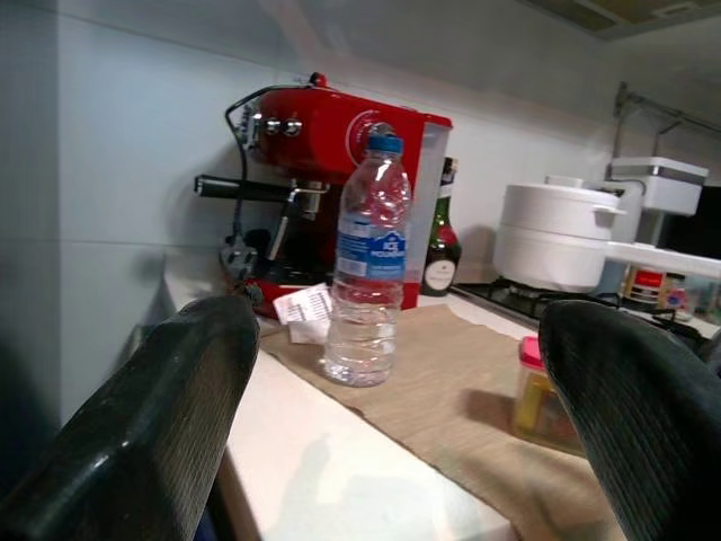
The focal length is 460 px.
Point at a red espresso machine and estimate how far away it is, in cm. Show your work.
Pixel: (309, 130)
Opposite edges: (296, 290), (335, 90)
Span in the image = √((335 - 296)² + (290 - 90)²) = 204 px
True span ≈ 24.1 cm
Depth = focal length × true span / span in the image = 460 × 24.1 / 204 = 54.3 cm
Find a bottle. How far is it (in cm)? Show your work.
Pixel: (366, 292)
Opposite edges: (357, 385), (383, 136)
Span in the image = √((383 - 357)² + (385 - 136)²) = 250 px
True span ≈ 21.5 cm
Depth = focal length × true span / span in the image = 460 × 21.5 / 250 = 39.6 cm
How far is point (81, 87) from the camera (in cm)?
59.0
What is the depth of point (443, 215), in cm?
81.1
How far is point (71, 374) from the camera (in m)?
0.657
